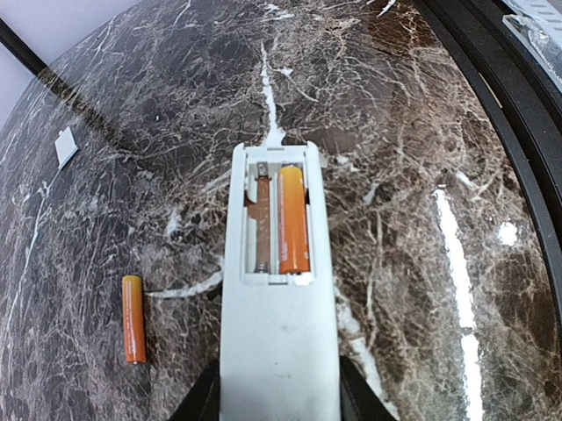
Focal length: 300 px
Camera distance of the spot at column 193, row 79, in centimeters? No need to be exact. about 21 centimeters
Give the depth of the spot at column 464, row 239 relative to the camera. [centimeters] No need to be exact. about 10 centimeters
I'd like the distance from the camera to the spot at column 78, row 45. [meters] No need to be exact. about 0.43 meters
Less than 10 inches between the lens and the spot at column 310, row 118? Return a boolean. true
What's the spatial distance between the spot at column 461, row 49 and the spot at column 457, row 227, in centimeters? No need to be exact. about 12 centimeters
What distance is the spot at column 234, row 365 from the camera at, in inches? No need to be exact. about 3 inches
